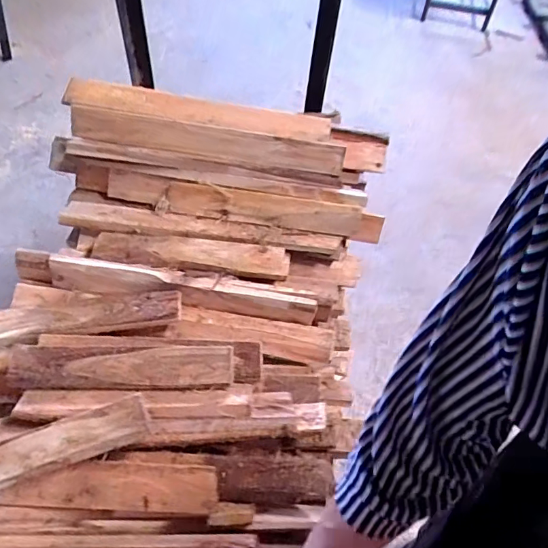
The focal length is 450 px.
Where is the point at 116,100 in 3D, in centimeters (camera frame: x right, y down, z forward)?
(-28.9, -31.7, 82.5)

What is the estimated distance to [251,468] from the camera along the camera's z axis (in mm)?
599

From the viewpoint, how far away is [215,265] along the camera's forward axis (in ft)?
2.435

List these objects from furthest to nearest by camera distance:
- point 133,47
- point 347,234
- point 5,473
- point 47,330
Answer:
point 133,47, point 347,234, point 47,330, point 5,473

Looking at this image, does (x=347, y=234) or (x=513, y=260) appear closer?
(x=513, y=260)

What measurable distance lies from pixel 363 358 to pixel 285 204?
0.757 metres

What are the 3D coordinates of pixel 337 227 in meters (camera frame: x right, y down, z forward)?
(0.112, -0.082, 0.793)

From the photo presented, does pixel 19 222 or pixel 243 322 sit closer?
pixel 243 322

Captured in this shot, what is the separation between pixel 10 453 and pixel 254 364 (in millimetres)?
317

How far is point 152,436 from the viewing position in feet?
1.907

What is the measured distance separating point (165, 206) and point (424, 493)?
0.611 m

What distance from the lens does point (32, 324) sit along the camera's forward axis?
25.74 inches

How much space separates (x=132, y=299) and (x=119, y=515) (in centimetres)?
28.5

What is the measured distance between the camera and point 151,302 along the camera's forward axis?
0.670 meters

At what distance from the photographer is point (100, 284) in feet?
2.305

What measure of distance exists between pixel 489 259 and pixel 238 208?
1.840ft

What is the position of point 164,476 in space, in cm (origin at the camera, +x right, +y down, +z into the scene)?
(-13.7, 25.2, 55.9)

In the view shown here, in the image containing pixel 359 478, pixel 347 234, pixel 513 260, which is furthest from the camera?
pixel 347 234

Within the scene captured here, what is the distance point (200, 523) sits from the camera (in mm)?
559

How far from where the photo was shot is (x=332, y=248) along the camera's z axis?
78.6cm

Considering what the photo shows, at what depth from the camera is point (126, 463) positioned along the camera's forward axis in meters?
0.568

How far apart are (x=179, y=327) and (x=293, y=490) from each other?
0.283m

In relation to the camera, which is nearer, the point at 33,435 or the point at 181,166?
the point at 33,435
